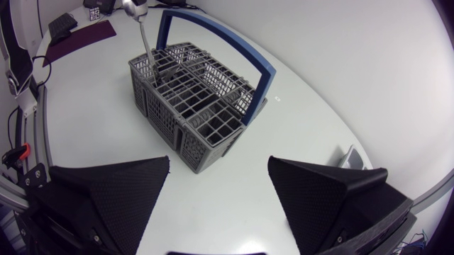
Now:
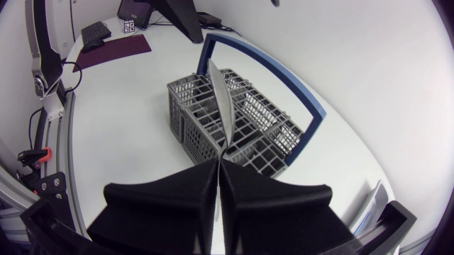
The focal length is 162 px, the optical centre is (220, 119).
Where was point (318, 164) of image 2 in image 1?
[285, 130]
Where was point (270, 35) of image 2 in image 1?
[234, 10]
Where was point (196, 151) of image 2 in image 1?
[160, 121]
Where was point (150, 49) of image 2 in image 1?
[114, 34]
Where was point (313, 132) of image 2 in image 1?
[264, 88]
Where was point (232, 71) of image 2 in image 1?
[191, 44]
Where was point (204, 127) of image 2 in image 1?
[162, 95]
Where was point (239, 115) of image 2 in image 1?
[195, 81]
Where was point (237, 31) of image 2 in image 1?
[202, 8]
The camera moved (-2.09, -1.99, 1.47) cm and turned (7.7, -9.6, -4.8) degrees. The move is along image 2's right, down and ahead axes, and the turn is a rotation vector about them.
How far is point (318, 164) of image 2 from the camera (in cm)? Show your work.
In image 1: (285, 130)
Lens distortion: too large to triangulate
Depth ≈ 36.2 cm
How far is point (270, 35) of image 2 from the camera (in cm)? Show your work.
In image 1: (234, 10)
Lens distortion: too large to triangulate
Depth ≈ 74.8 cm
